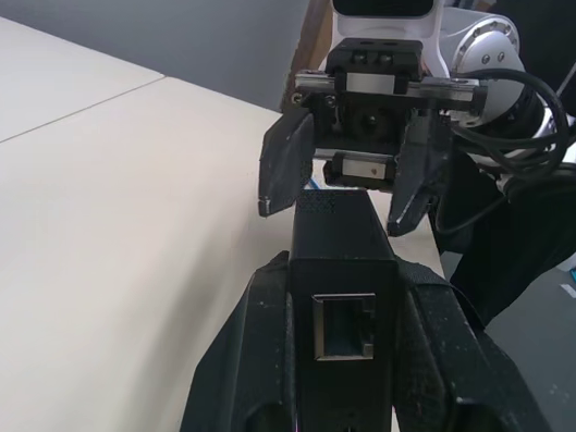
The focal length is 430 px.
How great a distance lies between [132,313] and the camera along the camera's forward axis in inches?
9.29

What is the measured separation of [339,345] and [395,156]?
0.394ft

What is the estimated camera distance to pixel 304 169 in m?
0.174

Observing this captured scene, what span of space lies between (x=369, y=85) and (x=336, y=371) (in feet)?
0.408

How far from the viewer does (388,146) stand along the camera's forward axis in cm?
18.2

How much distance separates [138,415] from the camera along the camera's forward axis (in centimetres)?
18.8

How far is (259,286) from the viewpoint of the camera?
0.261ft

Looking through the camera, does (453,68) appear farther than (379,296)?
Yes

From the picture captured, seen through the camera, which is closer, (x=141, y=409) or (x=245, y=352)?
(x=245, y=352)

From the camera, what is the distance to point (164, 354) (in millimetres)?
218

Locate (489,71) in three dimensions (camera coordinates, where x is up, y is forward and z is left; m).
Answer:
(0.085, 0.250, -0.118)

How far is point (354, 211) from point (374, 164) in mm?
89

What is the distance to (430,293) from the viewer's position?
0.238 ft

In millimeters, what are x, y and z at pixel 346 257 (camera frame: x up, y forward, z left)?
(-7, 77, -11)

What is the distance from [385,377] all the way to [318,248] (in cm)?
2.7

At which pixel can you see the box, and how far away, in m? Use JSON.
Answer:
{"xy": [342, 242], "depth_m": 0.084}

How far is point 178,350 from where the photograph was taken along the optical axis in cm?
22.2

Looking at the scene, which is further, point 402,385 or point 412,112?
point 412,112
